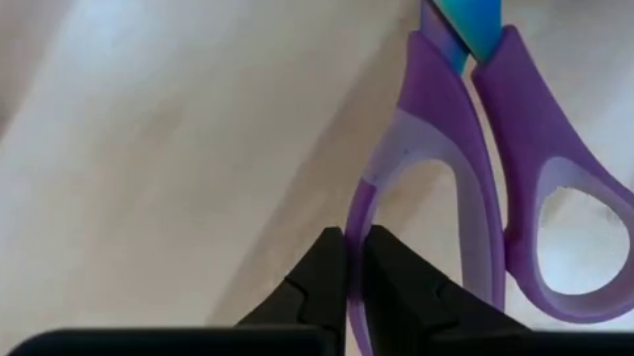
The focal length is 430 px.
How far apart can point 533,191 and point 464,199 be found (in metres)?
0.02

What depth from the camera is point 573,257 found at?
0.574ft

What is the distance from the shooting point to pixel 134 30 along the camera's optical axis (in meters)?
0.13

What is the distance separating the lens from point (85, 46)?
12.7 centimetres

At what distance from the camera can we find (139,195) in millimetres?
140

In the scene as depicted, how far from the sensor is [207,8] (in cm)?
13.0

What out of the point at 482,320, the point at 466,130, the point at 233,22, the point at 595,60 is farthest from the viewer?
the point at 595,60

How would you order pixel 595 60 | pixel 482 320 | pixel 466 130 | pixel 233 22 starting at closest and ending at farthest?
pixel 482 320 < pixel 466 130 < pixel 233 22 < pixel 595 60

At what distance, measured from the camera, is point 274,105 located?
5.52 inches

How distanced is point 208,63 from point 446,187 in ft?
0.31

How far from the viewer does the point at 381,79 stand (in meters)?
0.14

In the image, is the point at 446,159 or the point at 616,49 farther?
the point at 616,49

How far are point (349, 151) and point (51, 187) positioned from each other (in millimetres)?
98

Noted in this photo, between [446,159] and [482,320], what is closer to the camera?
[482,320]

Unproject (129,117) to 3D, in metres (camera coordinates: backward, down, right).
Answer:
(-0.134, -0.019, -0.059)

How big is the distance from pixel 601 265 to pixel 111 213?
194mm

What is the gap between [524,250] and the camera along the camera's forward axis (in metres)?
0.11

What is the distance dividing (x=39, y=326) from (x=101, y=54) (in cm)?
9.5

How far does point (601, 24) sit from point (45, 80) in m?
0.19

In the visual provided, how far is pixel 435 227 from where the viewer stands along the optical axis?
161 mm

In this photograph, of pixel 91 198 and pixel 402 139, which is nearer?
pixel 402 139

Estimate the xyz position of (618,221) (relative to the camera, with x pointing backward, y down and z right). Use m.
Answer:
(-0.174, 0.018, 0.125)

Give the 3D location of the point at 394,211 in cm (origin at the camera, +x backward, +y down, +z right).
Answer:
(-15.6, 1.2, 2.9)
